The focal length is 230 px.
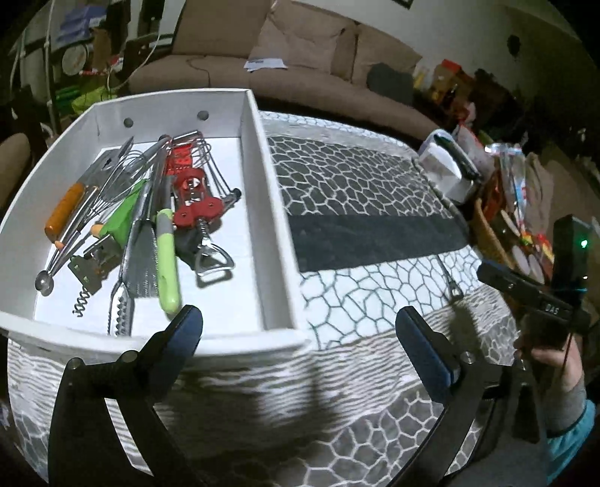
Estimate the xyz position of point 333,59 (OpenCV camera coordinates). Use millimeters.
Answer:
(237, -1203, 1164)

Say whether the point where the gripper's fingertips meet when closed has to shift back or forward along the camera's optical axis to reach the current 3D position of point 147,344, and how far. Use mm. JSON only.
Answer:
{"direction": "back", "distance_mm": 62}

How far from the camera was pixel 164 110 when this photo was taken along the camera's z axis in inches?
12.11

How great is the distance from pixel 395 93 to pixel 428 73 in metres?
0.720

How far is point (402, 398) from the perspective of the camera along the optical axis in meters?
0.201

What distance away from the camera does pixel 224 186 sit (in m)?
0.320

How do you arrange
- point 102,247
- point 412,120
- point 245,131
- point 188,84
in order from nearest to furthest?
point 102,247 → point 245,131 → point 188,84 → point 412,120

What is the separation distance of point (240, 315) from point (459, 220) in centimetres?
53.3

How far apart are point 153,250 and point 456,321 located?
0.431 m

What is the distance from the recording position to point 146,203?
0.221 metres

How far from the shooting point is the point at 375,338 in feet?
0.803

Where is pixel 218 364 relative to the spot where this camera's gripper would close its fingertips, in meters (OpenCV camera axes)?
(-0.059, 0.057, 0.018)

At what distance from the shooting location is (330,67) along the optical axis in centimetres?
118.5

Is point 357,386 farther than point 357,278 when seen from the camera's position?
No

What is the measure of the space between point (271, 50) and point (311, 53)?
24.9 centimetres

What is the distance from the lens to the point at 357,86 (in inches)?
47.73

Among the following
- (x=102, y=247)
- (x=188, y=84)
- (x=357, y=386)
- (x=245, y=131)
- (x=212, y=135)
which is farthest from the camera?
(x=188, y=84)

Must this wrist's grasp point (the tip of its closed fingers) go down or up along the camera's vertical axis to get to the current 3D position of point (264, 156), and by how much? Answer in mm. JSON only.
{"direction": "up", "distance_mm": 118}

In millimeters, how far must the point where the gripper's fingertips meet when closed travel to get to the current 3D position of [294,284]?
16

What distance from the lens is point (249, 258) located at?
0.261m

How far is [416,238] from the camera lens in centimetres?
38.4

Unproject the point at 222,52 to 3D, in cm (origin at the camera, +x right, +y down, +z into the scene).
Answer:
(-47.2, -117.6, 102.6)

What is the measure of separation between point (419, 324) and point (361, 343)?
0.556ft

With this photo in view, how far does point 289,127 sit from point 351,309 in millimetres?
447

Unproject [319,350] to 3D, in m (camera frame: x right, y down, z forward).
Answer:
(0.022, 0.114, 0.221)

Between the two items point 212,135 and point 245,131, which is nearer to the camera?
point 245,131

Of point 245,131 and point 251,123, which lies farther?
point 245,131
